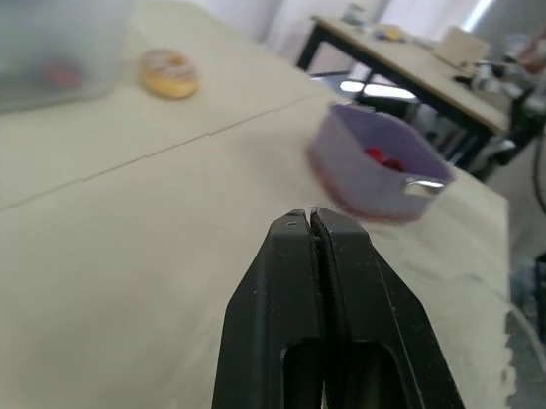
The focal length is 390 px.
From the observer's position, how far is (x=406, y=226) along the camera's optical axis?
1.581 ft

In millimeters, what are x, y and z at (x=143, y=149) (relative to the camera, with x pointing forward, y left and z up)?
(383, 128, 55)

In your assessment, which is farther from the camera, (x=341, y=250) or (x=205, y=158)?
(x=205, y=158)

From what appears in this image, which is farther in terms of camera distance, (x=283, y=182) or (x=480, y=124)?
(x=480, y=124)

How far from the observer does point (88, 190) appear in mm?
313

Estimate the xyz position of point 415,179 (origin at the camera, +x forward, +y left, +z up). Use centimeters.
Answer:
(41.7, -15.4, 2.7)

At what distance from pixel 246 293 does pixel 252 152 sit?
40.8cm

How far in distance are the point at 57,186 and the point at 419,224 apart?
0.411 meters

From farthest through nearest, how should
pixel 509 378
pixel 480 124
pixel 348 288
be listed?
pixel 480 124 → pixel 509 378 → pixel 348 288

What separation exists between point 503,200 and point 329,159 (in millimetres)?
434

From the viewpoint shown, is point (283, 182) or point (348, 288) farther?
point (283, 182)

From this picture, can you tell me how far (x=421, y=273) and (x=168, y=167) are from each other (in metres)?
0.286

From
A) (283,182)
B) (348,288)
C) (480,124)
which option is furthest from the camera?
(480,124)

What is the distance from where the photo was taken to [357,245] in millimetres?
73

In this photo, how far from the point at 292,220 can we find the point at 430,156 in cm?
46.8

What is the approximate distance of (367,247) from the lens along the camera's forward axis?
7.3 cm

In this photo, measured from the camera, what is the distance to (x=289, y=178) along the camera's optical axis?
0.455 metres

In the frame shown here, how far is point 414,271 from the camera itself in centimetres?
41.5

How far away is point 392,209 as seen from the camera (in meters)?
0.458

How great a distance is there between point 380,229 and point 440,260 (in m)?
0.081

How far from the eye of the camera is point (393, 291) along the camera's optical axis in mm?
65

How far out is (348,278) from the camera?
65mm

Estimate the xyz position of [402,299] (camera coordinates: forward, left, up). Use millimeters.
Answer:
(64, -21, -16)
